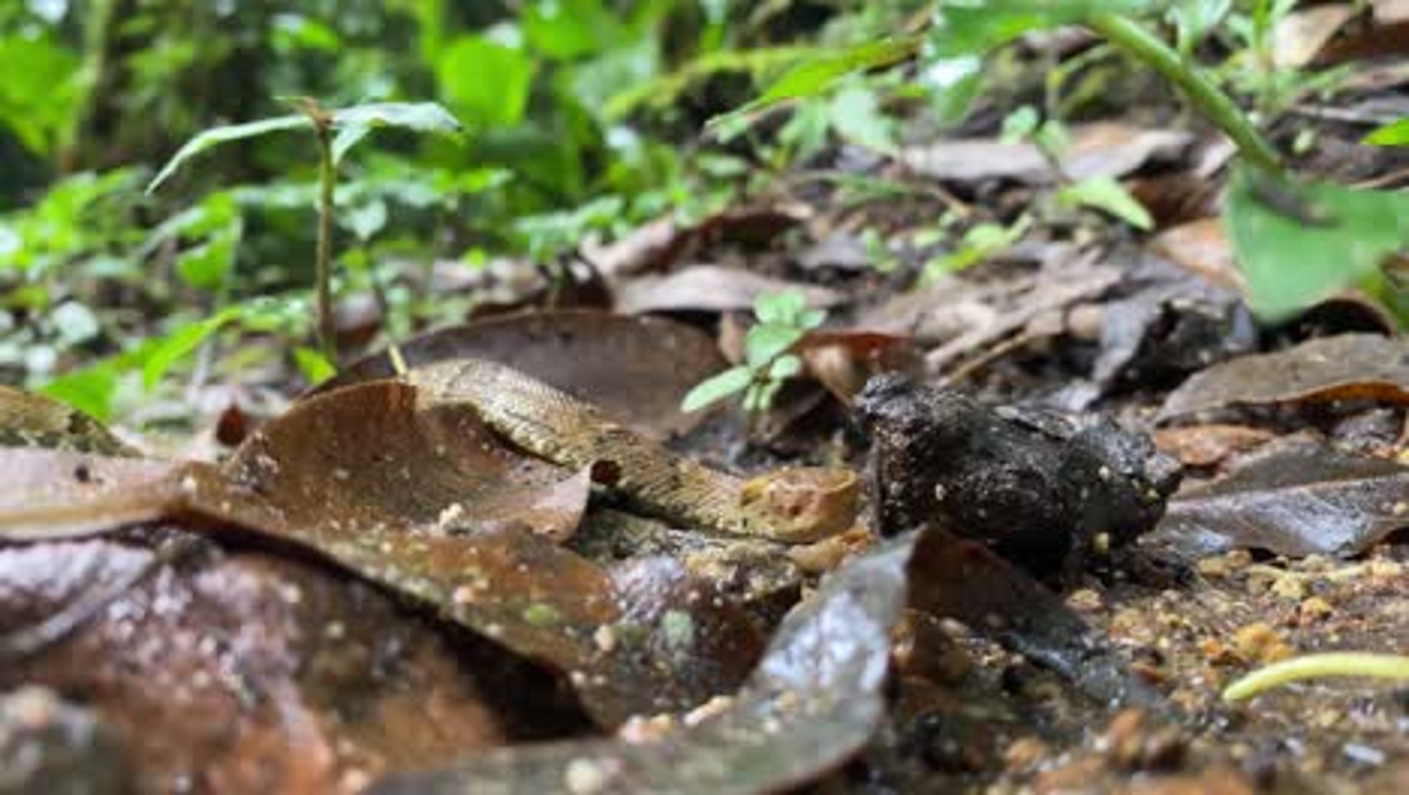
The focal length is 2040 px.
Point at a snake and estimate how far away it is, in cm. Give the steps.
Pixel: (645, 462)
Endpoints: (404, 377), (850, 528)
Size in pixels = √((850 - 404)² + (528 - 377)²) = 471 px
Actual size ≈ 10.6 cm
Distance = focal length × actual size / size in pixels = 2040 × 10.6 / 471 = 45.9 cm
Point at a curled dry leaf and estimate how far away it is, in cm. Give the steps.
Pixel: (579, 359)
Endpoints: (320, 386), (718, 371)
Size in pixels = √((718 - 320)² + (386 - 371)²) = 398 px
Actual size ≈ 11.2 cm
Distance = focal length × actual size / size in pixels = 2040 × 11.2 / 398 = 57.4 cm
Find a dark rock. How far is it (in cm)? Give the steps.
Pixel: (1010, 474)
Endpoints: (874, 447), (1163, 507)
Size in pixels = √((1163 - 874)² + (507 - 447)²) = 295 px
Actual size ≈ 5.9 cm
Distance = focal length × actual size / size in pixels = 2040 × 5.9 / 295 = 40.8 cm
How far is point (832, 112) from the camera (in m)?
0.778
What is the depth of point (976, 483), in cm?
40.6
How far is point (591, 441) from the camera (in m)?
0.462
